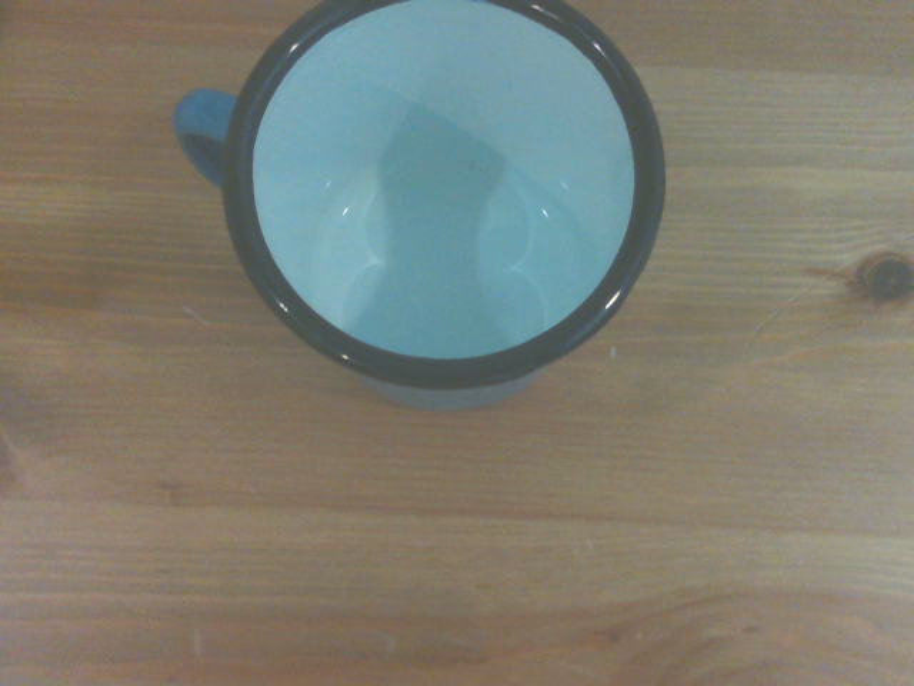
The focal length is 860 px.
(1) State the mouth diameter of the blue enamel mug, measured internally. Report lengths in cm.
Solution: about 8cm
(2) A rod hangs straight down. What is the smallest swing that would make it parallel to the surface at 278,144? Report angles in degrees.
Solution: about 0 deg
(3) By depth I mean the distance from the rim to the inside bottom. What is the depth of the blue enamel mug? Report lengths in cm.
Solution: about 8cm
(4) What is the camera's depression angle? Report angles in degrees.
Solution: about 77 deg
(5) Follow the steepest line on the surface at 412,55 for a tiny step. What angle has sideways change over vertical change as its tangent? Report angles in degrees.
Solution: about 2 deg
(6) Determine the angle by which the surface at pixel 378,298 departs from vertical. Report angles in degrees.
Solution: about 83 deg
